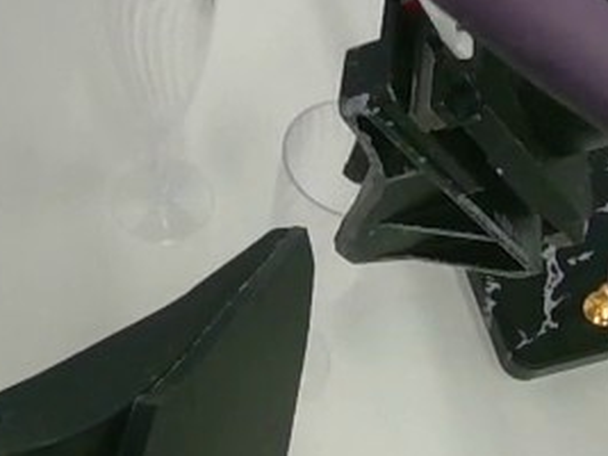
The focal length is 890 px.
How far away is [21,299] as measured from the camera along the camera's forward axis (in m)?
0.519

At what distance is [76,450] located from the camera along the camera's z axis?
0.068m

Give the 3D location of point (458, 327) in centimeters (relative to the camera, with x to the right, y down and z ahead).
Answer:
(9.3, 5.9, 53.4)

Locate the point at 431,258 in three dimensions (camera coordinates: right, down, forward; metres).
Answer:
(0.045, 0.011, 0.313)

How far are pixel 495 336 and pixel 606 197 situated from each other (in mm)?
131

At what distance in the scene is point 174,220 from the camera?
1.812ft

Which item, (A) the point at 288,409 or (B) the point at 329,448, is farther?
(B) the point at 329,448

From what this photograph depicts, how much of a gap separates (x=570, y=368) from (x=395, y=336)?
0.353ft

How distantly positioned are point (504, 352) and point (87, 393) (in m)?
0.453

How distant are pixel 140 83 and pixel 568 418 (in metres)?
0.301

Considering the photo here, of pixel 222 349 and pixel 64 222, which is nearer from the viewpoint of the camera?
pixel 222 349

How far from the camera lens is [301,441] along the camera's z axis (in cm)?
49.3

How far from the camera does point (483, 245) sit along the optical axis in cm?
29.5

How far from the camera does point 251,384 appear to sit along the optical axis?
115 millimetres

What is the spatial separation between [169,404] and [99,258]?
1.510 feet

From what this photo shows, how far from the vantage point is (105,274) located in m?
0.530

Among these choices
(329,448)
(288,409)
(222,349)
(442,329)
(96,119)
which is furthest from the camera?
(96,119)

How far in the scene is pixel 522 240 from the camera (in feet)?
0.902

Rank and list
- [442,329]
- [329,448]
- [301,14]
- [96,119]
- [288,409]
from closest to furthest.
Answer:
[288,409]
[329,448]
[442,329]
[96,119]
[301,14]

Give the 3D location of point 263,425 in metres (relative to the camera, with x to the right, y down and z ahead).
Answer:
(-0.005, 0.026, 0.122)

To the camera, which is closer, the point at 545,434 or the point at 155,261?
the point at 545,434

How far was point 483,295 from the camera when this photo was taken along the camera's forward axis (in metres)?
0.531

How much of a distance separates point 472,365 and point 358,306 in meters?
0.075
